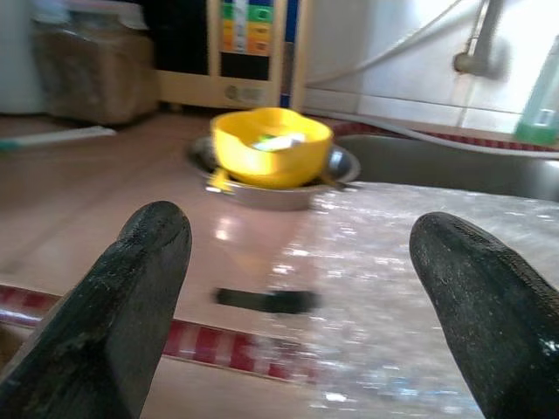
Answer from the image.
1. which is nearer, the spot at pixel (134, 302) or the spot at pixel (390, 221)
The spot at pixel (134, 302).
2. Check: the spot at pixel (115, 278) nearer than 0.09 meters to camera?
Yes.
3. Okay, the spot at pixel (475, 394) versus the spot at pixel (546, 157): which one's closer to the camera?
The spot at pixel (475, 394).
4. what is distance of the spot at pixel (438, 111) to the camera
0.640 meters.
